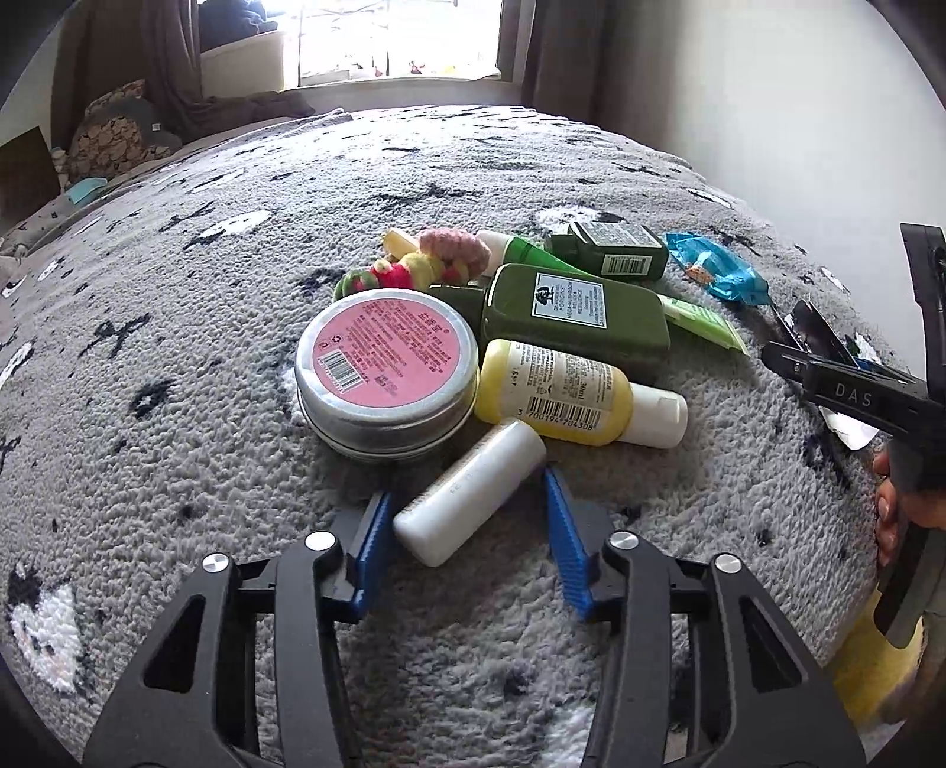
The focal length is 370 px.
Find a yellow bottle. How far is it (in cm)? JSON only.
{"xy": [555, 393], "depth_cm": 11.9}
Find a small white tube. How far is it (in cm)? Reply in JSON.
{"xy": [470, 490], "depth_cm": 9.9}
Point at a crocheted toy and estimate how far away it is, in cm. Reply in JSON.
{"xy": [437, 259], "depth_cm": 16.6}
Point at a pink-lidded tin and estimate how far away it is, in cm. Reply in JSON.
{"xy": [386, 368], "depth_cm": 11.5}
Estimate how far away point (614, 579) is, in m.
0.06
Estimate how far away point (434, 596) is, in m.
0.09
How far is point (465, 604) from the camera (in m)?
0.09
